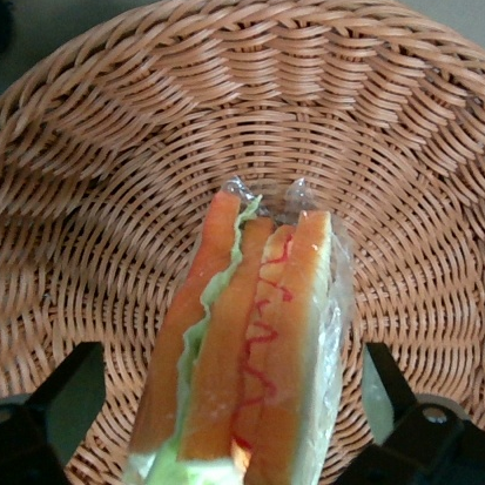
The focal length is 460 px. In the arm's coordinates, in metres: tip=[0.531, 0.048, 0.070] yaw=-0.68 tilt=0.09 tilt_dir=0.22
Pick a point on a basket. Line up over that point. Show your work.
Basket: pixel (58, 231)
Spot straight below the gripper: (237, 355)
Error right in the image ≈ -0.083 m
Error up in the image ≈ 0.038 m
Image right, in the arm's axes = (cos(yaw), sin(yaw)) = (cos(-0.68), sin(-0.68)) = (0.778, -0.629)
Image up, in the arm's axes = (-sin(yaw), cos(yaw)) = (0.629, 0.778)
Move = error right × image right + error up × image up = -0.083 × (0.778, -0.629) + 0.038 × (0.629, 0.778) = (-0.041, 0.082) m
Target = tip + move = (0.531, 0.048) + (-0.041, 0.082) = (0.490, 0.130) m
Length of the move = √((-0.041)² + 0.082²) = 0.092 m
Lined up already (within 0.02 m)? 0.092 ≥ 0.02, so no
